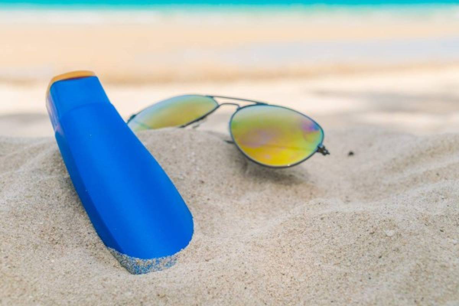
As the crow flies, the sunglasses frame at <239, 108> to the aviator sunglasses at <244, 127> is 2.1 cm.
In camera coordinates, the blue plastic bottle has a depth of 39.2 cm.
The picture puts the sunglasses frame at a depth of 51.6 cm.
